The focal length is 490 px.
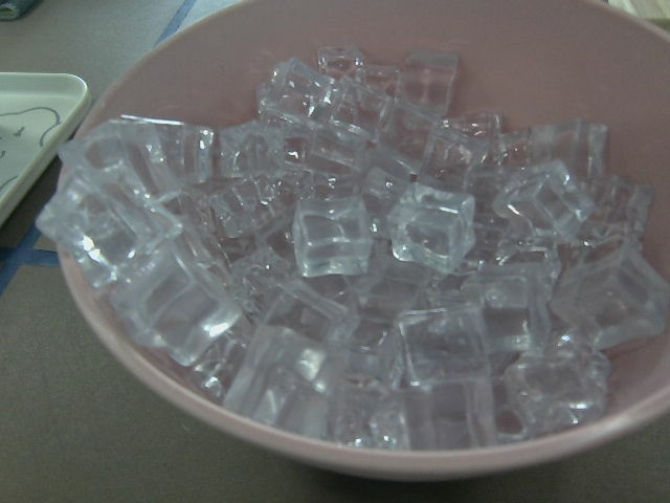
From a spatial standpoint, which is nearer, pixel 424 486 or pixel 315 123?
pixel 424 486

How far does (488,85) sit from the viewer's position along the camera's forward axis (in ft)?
0.717

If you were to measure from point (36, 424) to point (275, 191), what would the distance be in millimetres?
136

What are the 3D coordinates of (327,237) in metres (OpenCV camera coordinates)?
(-0.003, -0.006, 0.164)

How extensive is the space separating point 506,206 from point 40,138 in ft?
0.958

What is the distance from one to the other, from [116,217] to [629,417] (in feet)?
0.404

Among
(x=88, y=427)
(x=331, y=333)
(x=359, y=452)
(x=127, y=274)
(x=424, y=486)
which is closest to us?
(x=359, y=452)

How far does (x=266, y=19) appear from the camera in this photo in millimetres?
207

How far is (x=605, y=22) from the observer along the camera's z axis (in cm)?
17.9

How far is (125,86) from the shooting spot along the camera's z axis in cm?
17.0

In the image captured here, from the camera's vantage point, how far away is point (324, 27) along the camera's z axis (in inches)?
8.52

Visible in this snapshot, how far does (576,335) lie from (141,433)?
6.32 inches

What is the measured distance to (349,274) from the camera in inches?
6.51

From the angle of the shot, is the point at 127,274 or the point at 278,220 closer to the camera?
the point at 127,274

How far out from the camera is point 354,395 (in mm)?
125

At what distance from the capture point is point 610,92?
185mm

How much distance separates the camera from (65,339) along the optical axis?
22.0 centimetres

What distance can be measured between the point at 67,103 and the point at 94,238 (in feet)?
0.869

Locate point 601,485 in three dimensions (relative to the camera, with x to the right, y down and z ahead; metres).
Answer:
(0.092, 0.080, 0.168)

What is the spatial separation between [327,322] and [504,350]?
53 mm

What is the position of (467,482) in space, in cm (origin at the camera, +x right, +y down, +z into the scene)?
(4.7, 8.0, 17.2)

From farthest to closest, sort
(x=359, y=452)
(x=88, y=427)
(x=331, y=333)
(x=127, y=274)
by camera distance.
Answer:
(x=88, y=427) → (x=331, y=333) → (x=127, y=274) → (x=359, y=452)

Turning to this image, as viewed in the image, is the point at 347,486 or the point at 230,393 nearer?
the point at 230,393
